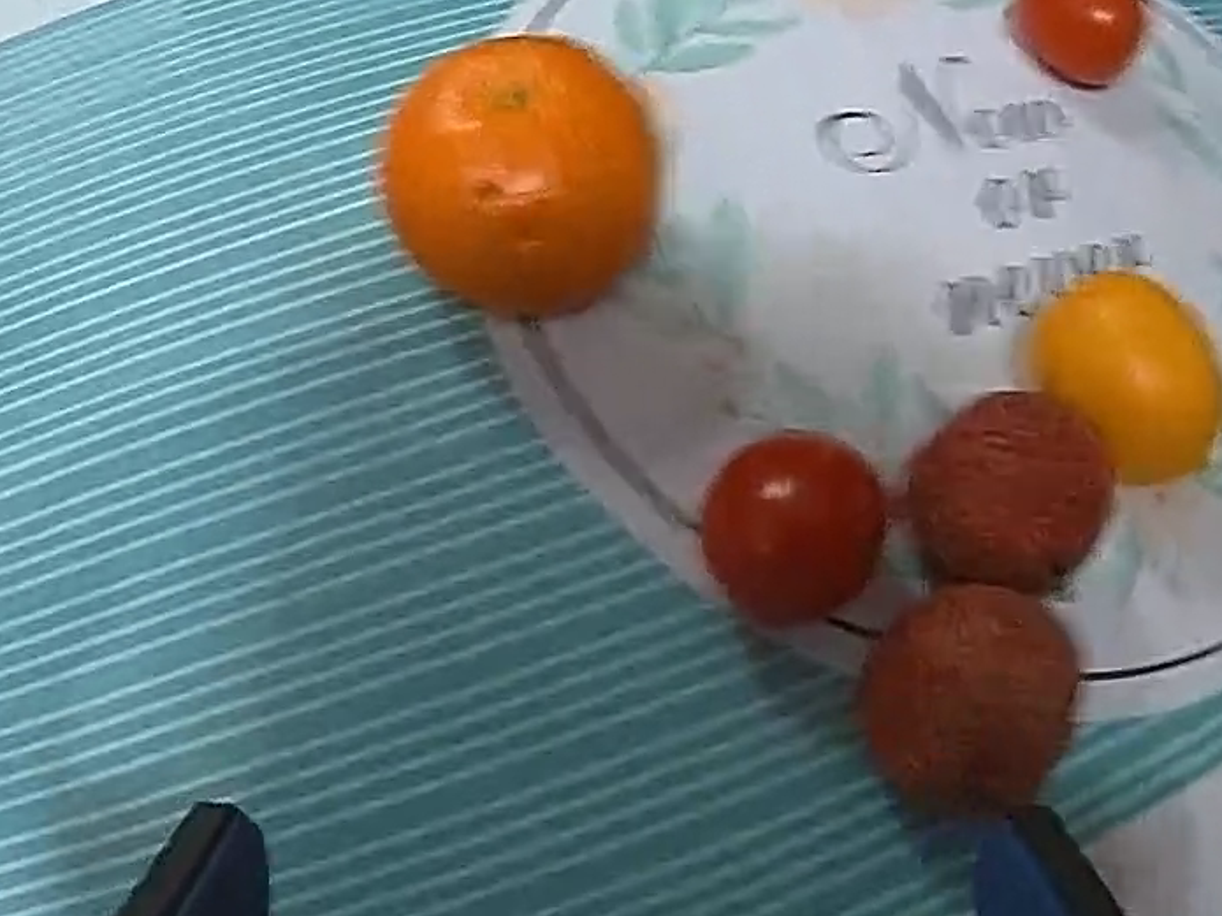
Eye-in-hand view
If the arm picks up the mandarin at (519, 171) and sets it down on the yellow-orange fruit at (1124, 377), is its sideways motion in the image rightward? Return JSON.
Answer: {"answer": "yes"}
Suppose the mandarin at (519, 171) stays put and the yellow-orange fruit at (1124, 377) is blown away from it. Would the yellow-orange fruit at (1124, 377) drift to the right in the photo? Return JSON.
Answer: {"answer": "yes"}
